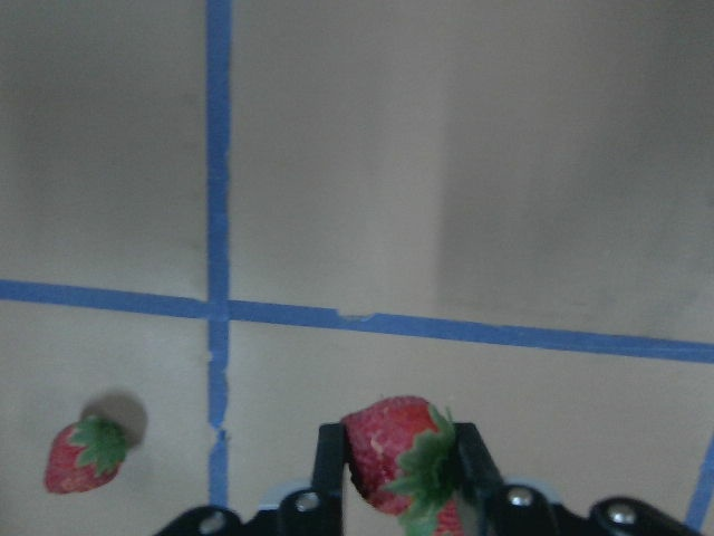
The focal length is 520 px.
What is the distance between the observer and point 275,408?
0.813ft

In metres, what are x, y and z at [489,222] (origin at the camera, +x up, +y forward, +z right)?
(0.020, 0.218, 0.055)

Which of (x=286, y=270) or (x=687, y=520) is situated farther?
(x=687, y=520)

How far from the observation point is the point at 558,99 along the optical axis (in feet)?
0.667

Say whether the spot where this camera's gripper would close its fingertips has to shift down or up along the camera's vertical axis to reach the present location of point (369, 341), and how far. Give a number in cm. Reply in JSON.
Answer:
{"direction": "up", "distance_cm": 2.5}

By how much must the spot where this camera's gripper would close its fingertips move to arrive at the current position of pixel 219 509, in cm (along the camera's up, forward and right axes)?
(0.7, -5.1, -4.2)

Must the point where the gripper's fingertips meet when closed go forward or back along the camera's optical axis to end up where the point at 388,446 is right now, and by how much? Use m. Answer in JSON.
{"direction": "back", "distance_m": 0.027}

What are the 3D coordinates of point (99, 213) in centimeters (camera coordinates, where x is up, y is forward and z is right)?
(2.4, 22.1, -11.1)

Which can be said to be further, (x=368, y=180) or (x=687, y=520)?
(x=687, y=520)

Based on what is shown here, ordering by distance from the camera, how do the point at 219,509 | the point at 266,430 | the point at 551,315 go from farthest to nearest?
the point at 266,430, the point at 551,315, the point at 219,509

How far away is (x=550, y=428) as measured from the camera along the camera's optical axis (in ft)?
0.811

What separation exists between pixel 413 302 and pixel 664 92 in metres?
0.130

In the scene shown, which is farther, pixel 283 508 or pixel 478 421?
pixel 478 421

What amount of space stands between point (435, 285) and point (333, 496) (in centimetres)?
12.5

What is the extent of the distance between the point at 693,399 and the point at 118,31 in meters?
0.295

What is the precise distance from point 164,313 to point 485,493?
16.7cm

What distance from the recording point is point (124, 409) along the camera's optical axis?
25.0cm

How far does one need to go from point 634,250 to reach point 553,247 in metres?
0.034

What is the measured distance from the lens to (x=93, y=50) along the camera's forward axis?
20.2cm

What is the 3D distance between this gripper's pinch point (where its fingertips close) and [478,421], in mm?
98

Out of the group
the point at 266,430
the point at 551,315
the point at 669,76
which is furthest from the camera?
the point at 266,430

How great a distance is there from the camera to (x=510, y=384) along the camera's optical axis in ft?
0.790

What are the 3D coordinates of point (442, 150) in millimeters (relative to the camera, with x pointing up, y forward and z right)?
(49, 210, 34)

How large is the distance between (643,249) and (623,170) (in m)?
0.036

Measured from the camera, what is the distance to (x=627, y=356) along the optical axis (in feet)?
0.771

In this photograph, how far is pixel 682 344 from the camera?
0.764 feet

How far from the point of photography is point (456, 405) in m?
0.245
